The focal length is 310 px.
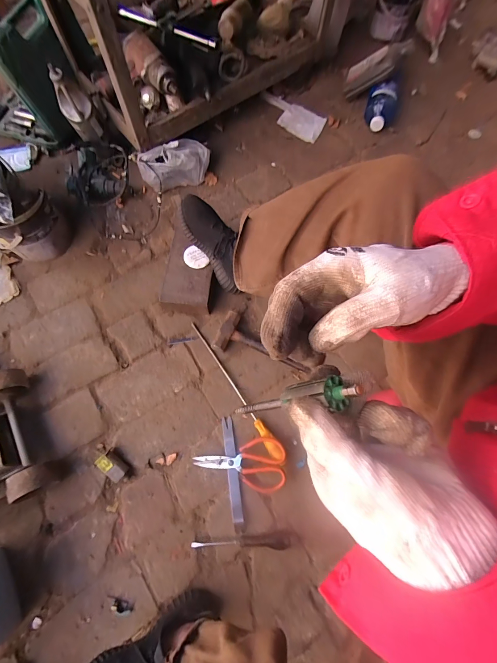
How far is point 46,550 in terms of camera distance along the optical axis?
621 mm

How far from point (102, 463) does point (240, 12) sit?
1186 mm

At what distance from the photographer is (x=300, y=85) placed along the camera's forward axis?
99.1cm

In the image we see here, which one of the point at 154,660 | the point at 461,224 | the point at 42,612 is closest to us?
the point at 461,224

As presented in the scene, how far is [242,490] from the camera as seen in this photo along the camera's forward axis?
65.8cm

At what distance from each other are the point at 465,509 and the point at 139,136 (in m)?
0.92

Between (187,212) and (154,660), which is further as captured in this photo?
(187,212)

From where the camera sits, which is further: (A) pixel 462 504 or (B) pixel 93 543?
(B) pixel 93 543

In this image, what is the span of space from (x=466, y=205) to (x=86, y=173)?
921 mm

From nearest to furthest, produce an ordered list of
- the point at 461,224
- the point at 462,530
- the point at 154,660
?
the point at 462,530
the point at 461,224
the point at 154,660

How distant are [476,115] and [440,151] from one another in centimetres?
24.1

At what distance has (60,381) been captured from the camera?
714 mm

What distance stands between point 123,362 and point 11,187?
0.54 meters

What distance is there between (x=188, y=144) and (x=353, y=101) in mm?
618

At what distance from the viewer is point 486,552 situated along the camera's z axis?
0.526ft

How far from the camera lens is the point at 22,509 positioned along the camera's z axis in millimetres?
641

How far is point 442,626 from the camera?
5.96 inches

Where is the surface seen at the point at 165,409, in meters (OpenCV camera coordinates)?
(-0.192, 0.179, 0.706)

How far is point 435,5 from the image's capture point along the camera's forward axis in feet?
3.27

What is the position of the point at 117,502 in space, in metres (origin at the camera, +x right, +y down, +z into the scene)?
(-0.275, 0.359, 0.646)

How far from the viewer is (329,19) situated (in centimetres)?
89.9

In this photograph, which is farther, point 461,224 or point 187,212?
point 187,212

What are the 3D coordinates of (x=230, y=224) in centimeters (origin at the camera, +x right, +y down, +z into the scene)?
(-5.3, -30.8, 87.0)
